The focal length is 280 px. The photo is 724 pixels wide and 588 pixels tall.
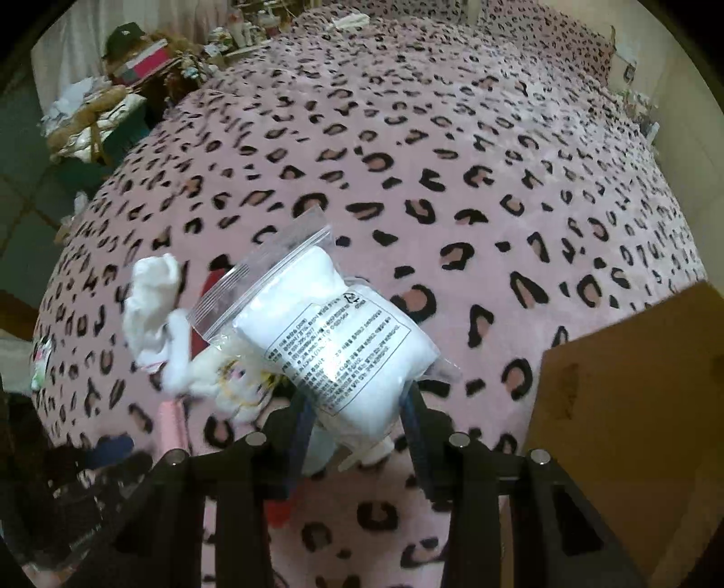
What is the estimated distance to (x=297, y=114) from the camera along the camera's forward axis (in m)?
0.350

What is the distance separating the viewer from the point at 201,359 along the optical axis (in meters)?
0.187

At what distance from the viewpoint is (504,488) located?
2.39 inches

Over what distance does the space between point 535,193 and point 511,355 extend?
212mm

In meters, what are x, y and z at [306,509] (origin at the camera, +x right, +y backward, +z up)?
(-0.043, -0.189, -0.168)

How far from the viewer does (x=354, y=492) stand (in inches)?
7.68

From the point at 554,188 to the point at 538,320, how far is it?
0.658ft

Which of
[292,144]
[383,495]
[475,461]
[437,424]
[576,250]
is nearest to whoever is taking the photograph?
[475,461]

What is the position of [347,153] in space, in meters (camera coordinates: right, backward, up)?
(-0.012, -0.307, 0.196)

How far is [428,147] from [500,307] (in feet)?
0.719

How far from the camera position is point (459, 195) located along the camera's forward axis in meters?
0.275

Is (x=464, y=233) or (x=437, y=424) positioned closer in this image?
(x=437, y=424)

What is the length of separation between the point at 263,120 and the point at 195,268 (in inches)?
11.02

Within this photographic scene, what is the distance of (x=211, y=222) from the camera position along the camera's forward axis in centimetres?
28.9

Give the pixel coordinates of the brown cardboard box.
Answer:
(634, 407)

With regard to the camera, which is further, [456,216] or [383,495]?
[456,216]

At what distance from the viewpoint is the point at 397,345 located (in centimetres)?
11.9

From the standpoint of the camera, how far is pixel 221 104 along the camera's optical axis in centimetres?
40.8
